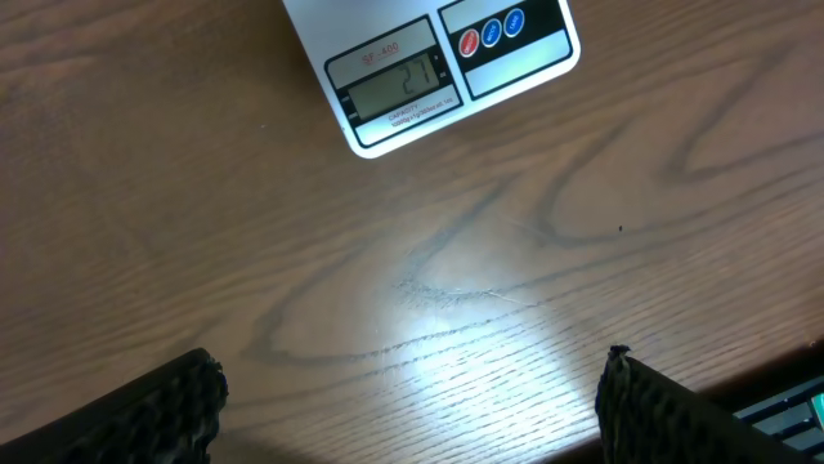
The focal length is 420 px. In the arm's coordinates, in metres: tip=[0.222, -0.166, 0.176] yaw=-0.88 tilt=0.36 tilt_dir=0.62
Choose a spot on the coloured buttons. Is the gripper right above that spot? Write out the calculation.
Coloured buttons: at (492, 32)
Where the gripper would land: (406, 257)
Offset right in the image ≈ 0.048 m
Offset up in the image ≈ 0.137 m
Image right, in the arm's axes = (cos(yaw), sin(yaw)) = (cos(-0.88), sin(-0.88)) = (0.637, -0.771)
Image up, in the arm's axes = (-sin(yaw), cos(yaw)) = (0.771, 0.637)
Move = offset right · image right + offset up · image up = 0.048 · (0.637, -0.771) + 0.137 · (0.771, 0.637) = (0.136, 0.050) m
New position = tip + move = (0.222, -0.166) + (0.136, 0.050) = (0.358, -0.116) m
Length of the move = √(0.136² + 0.050²) = 0.145 m
Lined up (within 0.02 m)? 0.145 ≥ 0.02, so no
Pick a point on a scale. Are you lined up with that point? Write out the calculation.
Scale: at (425, 65)
Where the gripper would land: (406, 257)
Offset right in the image ≈ 0.010 m
Offset up in the image ≈ 0.117 m
Image right, in the arm's axes = (cos(yaw), sin(yaw)) = (cos(-0.88), sin(-0.88)) = (0.637, -0.771)
Image up, in the arm's axes = (-sin(yaw), cos(yaw)) = (0.771, 0.637)
Move = offset right · image right + offset up · image up = 0.010 · (0.637, -0.771) + 0.117 · (0.771, 0.637) = (0.097, 0.067) m
New position = tip + move = (0.222, -0.166) + (0.097, 0.067) = (0.319, -0.099) m
Length of the move = √(0.097² + 0.067²) = 0.118 m
Lined up (within 0.02 m)? 0.118 ≥ 0.02, so no
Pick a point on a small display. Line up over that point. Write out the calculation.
Small display: at (393, 93)
Where the gripper would land: (406, 257)
Offset right in the image ≈ -0.009 m
Offset up in the image ≈ 0.101 m
Image right, in the arm's axes = (cos(yaw), sin(yaw)) = (cos(-0.88), sin(-0.88)) = (0.637, -0.771)
Image up, in the arm's axes = (-sin(yaw), cos(yaw)) = (0.771, 0.637)
Move = offset right · image right + offset up · image up = -0.009 · (0.637, -0.771) + 0.101 · (0.771, 0.637) = (0.072, 0.071) m
New position = tip + move = (0.222, -0.166) + (0.072, 0.071) = (0.294, -0.095) m
Length of the move = √(0.072² + 0.071²) = 0.101 m
Lined up already (within 0.02 m)? 0.101 ≥ 0.02, so no
